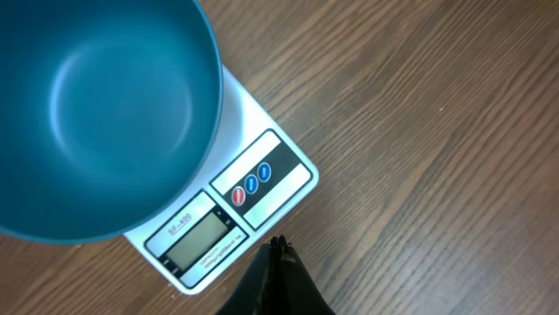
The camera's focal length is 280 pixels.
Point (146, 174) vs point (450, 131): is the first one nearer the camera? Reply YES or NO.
YES.
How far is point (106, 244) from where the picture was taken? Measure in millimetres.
249 mm.
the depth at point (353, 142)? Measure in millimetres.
253 mm.
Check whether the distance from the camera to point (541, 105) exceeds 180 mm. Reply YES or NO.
YES.
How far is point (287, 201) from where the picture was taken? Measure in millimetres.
236 mm.
